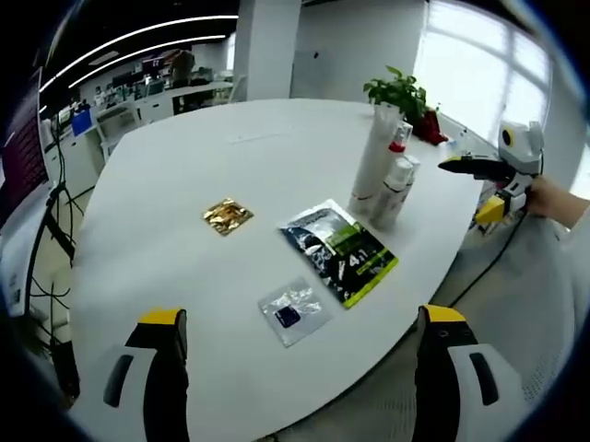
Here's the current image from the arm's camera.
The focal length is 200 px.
Q: In terms of distance to the camera, which is greater: the dark green sachet at [339, 251] or the round white table at [184, 165]?
A: Of the two, the dark green sachet at [339, 251] and the round white table at [184, 165], the farther is the round white table.
Q: Please compute the straight-line distance between the spot at [211, 356] and the gold foil packet at [227, 216]. Round it.
A: The spot at [211, 356] and the gold foil packet at [227, 216] are 21 centimetres apart.
Q: Where along the depth axis is the potted plant at [398, 92], counting from the camera? Round it.
A: Measured from the camera, the potted plant at [398, 92] is 73 centimetres away.
Q: Judge whether the gold foil packet at [227, 216] lies more than 20 centimetres away from the camera. Yes or no?
A: Yes
Q: Please report the distance between the lens and the spot at [280, 383]. Round it.
A: The spot at [280, 383] appears at a camera distance of 15 centimetres.
Q: the camera and the spot at [187, 316] less than 30 centimetres apart? Yes or no?
A: Yes
Q: The spot at [290, 68] vs the spot at [211, 356]: is the first one nearer the camera? Yes or no?
A: No
